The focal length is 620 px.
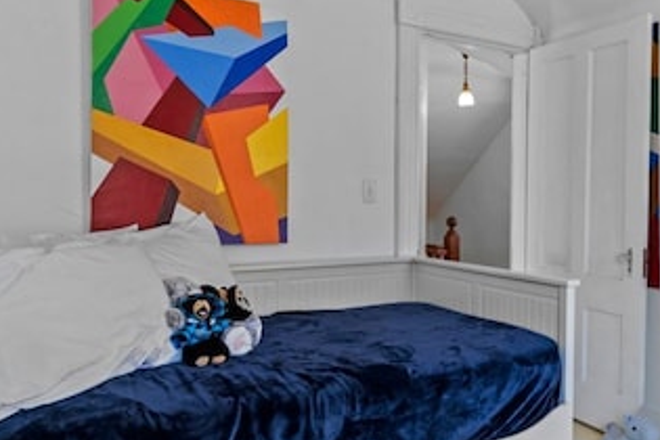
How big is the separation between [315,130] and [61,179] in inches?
39.8

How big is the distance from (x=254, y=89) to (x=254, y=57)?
13 cm

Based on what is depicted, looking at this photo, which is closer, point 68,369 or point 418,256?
point 68,369

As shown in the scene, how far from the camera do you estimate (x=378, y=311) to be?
8.46 feet

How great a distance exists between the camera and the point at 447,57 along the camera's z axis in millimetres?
4345

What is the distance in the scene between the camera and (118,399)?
1.51 m

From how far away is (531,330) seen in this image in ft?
7.06

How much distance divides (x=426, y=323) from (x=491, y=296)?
0.29 m

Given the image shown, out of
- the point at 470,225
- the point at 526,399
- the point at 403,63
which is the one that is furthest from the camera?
the point at 470,225

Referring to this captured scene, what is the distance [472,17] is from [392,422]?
2175 mm

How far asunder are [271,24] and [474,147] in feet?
10.8

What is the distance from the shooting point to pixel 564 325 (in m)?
2.02

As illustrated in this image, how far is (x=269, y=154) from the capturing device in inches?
103

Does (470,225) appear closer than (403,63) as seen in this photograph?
No

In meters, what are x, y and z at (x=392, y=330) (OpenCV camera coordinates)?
(0.23, 0.39, 2.21)

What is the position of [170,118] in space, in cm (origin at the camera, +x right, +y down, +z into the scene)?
(-59, -39, 243)

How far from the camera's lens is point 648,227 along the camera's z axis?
2.67 m

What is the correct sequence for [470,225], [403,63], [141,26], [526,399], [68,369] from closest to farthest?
[68,369]
[526,399]
[141,26]
[403,63]
[470,225]

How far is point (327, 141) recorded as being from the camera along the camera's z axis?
2780 mm

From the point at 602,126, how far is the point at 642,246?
60 cm

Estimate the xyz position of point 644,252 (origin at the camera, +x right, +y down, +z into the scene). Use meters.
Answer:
(1.39, 0.14, 2.61)

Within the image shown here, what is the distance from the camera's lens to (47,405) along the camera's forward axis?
147cm

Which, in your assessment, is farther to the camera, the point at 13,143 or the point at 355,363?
the point at 13,143
